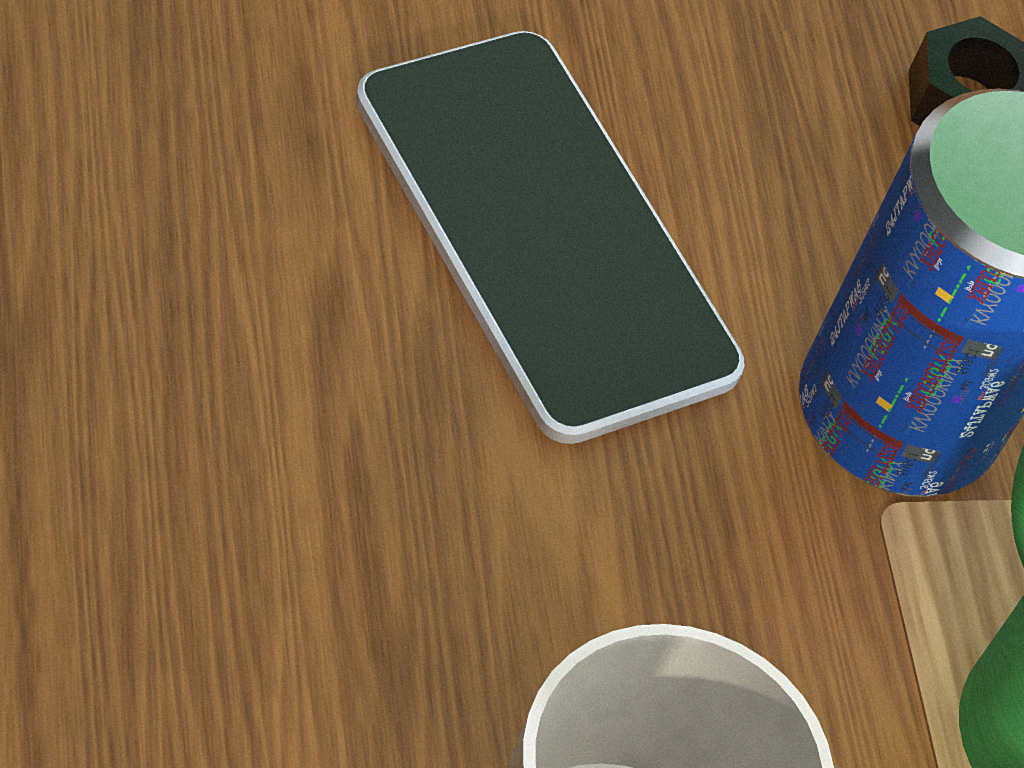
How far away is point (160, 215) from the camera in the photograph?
83.7cm

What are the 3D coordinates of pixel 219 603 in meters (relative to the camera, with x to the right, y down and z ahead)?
(-0.082, 0.062, 0.767)

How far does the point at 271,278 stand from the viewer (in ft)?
2.728

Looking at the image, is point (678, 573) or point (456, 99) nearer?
point (678, 573)

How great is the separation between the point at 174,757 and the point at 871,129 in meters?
0.329

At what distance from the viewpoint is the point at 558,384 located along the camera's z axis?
82.0cm

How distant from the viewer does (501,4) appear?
91.0 centimetres

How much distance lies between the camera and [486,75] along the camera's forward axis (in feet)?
2.890

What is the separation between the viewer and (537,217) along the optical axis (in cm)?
85.3

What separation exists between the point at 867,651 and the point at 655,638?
12.3 centimetres

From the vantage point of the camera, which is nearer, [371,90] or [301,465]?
[301,465]

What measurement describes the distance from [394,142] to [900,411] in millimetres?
184

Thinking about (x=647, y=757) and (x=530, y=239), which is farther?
(x=530, y=239)

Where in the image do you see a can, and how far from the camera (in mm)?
[931, 312], 758 mm

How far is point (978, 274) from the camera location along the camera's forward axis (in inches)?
29.02

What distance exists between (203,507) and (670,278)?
16.8 cm

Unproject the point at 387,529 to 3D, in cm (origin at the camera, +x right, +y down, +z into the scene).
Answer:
(-3.6, 4.2, 79.0)

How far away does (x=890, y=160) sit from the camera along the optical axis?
904 millimetres
